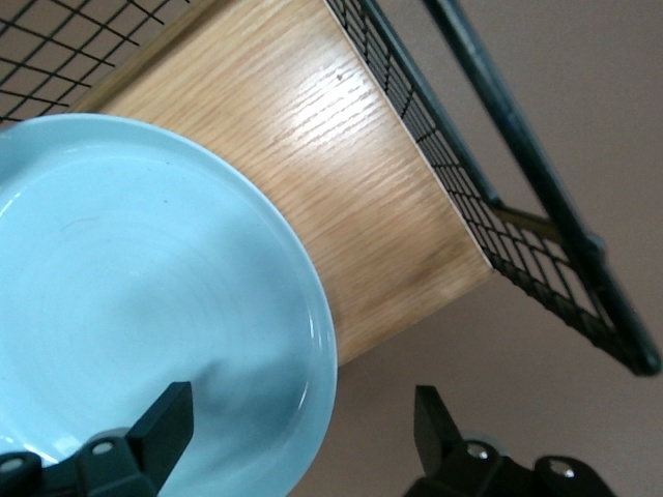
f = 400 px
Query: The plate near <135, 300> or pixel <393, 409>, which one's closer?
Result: The plate near <135, 300>
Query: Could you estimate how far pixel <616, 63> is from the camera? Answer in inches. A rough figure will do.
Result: 11 inches
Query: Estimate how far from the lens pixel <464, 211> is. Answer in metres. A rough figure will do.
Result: 0.17 metres
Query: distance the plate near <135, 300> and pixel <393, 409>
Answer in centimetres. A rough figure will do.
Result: 26 centimetres
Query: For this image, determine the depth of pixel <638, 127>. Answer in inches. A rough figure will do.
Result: 11 inches
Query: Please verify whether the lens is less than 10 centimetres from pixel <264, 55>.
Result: No
